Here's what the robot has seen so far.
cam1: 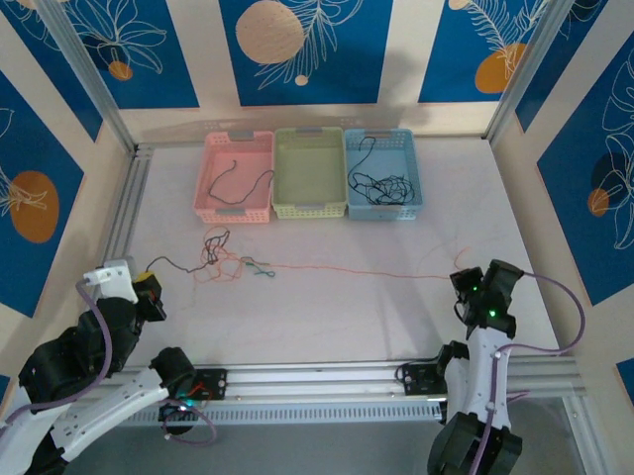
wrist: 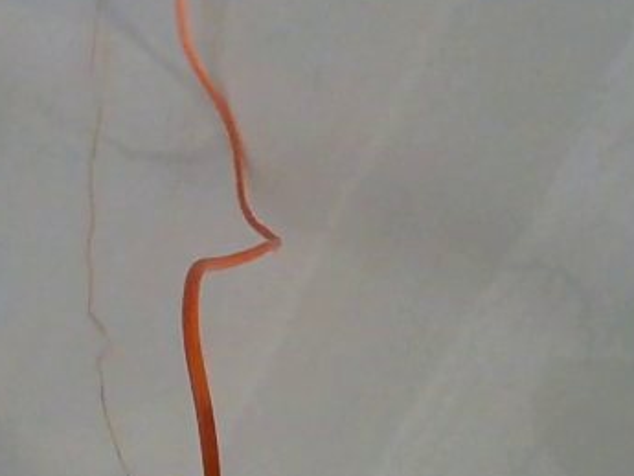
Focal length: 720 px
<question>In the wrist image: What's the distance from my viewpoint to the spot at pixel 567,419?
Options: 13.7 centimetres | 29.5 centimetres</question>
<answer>13.7 centimetres</answer>
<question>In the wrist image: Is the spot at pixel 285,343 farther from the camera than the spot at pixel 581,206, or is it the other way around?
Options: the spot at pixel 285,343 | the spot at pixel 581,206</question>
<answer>the spot at pixel 285,343</answer>
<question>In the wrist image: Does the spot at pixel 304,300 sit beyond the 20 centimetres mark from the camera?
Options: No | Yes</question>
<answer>No</answer>
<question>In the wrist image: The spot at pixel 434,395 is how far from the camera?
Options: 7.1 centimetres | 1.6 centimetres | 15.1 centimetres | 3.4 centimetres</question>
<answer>15.1 centimetres</answer>
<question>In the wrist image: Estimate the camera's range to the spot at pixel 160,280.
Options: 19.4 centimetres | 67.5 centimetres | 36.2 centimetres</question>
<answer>19.4 centimetres</answer>
